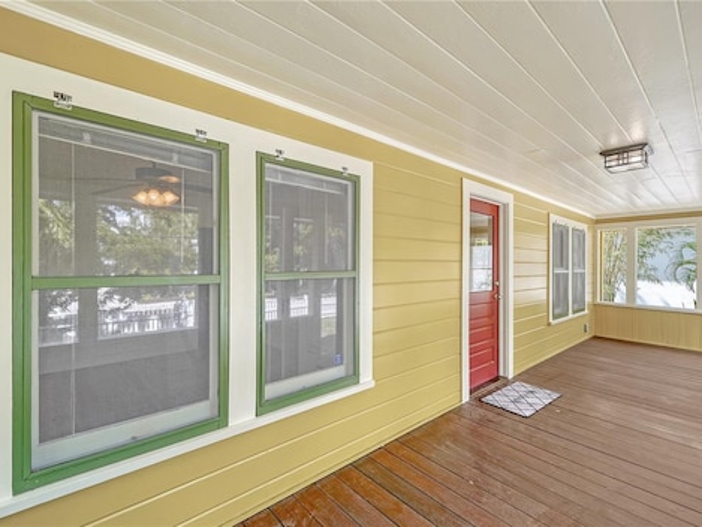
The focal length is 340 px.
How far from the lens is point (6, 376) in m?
1.35

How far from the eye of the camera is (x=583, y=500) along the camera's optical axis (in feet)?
6.23

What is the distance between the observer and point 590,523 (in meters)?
1.73

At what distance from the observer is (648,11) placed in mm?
1145

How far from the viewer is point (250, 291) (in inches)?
75.4

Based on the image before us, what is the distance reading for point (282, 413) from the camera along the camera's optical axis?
202cm

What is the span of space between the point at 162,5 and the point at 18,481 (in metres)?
1.83

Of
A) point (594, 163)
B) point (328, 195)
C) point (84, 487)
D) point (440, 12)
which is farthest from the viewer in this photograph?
point (594, 163)

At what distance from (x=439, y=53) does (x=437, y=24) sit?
18cm

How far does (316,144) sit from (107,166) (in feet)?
3.59

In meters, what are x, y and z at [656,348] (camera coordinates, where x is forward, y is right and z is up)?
(5.26, 5.08, -1.40)

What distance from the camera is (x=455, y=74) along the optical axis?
1631mm

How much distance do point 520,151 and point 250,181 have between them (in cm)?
216

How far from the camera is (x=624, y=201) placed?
15.2ft

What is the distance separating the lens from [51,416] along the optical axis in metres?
1.46

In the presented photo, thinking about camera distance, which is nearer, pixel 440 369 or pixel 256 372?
pixel 256 372

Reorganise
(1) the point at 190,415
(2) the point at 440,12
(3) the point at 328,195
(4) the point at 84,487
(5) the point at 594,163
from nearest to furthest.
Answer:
(2) the point at 440,12 → (4) the point at 84,487 → (1) the point at 190,415 → (3) the point at 328,195 → (5) the point at 594,163

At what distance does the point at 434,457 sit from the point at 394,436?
0.37m

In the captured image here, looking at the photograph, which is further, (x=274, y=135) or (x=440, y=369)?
(x=440, y=369)

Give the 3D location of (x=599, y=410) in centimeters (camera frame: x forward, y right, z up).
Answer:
(302, 234, -138)

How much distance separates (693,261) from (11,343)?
792 cm

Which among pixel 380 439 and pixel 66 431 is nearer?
pixel 66 431

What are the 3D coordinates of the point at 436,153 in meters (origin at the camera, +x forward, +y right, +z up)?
(2.87, 0.75, 0.94)
